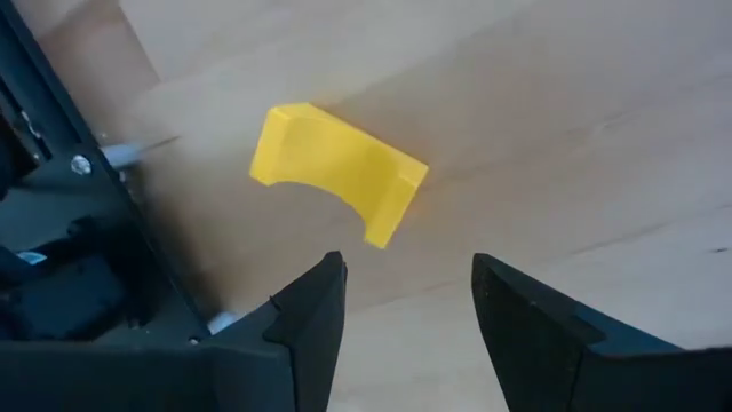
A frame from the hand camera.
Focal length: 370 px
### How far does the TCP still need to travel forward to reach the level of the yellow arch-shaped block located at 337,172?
5.8 centimeters.

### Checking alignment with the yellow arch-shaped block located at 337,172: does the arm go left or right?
Left.

